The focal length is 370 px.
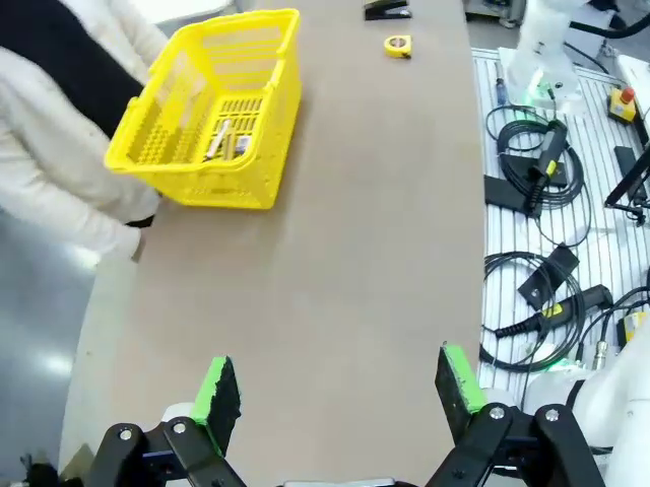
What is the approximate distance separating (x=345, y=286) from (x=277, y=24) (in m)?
0.465

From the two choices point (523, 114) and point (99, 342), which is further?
point (99, 342)

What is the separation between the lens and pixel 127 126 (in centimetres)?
50.9

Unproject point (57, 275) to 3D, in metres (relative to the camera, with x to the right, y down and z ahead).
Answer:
(-1.572, 0.169, 1.773)

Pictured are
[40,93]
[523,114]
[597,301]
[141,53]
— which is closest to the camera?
[40,93]

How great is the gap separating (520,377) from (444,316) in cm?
22.7

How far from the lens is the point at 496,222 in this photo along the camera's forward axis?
69.3cm

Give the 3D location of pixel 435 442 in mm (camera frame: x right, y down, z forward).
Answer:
(154, 271, 442)

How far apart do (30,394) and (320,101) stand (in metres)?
2.200

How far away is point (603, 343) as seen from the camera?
0.498 metres

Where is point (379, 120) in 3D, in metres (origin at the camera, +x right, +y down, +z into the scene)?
(0.105, -0.237, 0.655)

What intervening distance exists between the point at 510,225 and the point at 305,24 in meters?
0.684

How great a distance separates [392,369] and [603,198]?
63.7 cm

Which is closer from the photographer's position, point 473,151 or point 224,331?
point 224,331

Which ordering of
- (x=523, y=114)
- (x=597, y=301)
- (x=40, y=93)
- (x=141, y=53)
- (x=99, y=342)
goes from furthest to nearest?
1. (x=99, y=342)
2. (x=523, y=114)
3. (x=141, y=53)
4. (x=597, y=301)
5. (x=40, y=93)

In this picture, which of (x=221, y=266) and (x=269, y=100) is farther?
(x=221, y=266)

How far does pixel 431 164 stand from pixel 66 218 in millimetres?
663

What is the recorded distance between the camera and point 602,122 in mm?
732

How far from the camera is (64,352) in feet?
5.172

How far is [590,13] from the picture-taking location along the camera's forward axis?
1343 millimetres

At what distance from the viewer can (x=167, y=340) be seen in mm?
564

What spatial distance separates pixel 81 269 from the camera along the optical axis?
5.738 ft

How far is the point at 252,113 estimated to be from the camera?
70.8 cm
